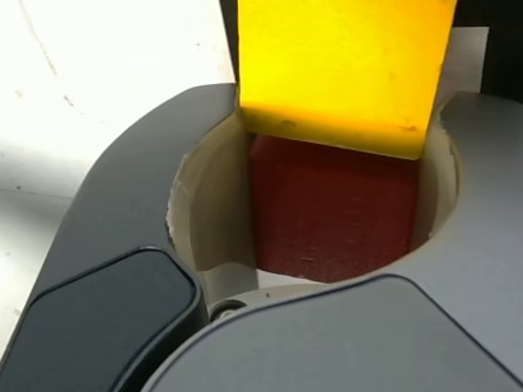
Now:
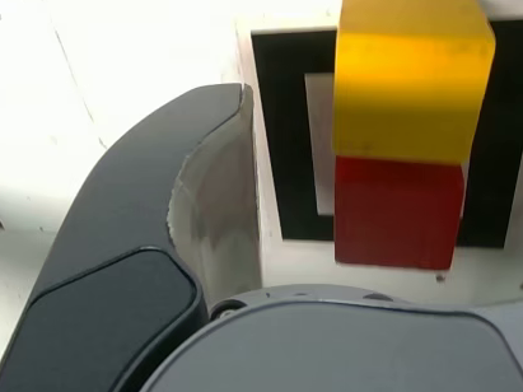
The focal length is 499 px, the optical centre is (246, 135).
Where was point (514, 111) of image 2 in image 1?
out of view
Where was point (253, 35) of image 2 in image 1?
out of view
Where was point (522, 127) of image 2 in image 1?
out of view
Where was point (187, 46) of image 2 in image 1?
out of view
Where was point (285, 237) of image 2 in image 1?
hidden
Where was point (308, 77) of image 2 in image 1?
hidden
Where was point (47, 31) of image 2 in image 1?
out of view
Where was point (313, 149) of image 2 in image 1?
hidden
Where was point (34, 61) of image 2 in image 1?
out of view
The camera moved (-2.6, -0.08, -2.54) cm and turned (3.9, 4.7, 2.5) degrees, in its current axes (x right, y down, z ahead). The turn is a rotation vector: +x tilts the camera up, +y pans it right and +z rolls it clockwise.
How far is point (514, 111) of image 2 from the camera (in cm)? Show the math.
In image 1: out of view, so can't triangulate
Depth by eye ≈ 17.7 cm
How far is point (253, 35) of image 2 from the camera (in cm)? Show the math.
In image 1: out of view, so can't triangulate
Depth by eye ≈ 18.2 cm
